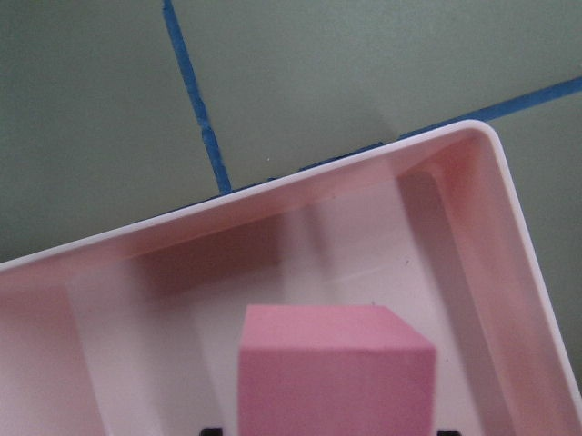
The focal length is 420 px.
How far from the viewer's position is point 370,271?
0.315m

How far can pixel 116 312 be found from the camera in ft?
1.103

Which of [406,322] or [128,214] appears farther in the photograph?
[128,214]

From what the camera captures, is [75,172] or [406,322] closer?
[406,322]

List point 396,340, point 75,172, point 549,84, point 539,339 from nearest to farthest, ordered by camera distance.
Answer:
point 396,340 < point 539,339 < point 549,84 < point 75,172

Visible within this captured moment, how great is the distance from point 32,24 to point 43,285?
22.0cm

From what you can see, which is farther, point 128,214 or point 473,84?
point 128,214

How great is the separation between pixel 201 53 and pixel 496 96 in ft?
0.750

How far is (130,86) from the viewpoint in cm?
34.2

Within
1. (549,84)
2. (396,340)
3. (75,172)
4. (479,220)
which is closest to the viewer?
(396,340)

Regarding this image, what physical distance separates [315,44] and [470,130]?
162mm

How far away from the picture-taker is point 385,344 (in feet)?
0.558

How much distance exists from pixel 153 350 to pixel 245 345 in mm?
219

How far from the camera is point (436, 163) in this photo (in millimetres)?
292

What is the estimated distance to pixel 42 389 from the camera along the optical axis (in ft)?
0.956

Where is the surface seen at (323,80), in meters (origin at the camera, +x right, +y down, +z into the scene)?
(0.024, -0.105, 0.324)

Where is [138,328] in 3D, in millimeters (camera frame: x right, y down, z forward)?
(-122, 89, 334)

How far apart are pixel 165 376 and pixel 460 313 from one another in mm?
230

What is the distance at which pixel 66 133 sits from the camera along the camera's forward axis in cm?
34.8

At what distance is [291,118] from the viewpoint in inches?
12.85

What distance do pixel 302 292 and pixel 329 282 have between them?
2.2 cm

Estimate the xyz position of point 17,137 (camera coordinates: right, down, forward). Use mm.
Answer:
(-231, -67, 353)

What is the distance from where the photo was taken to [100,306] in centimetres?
33.8
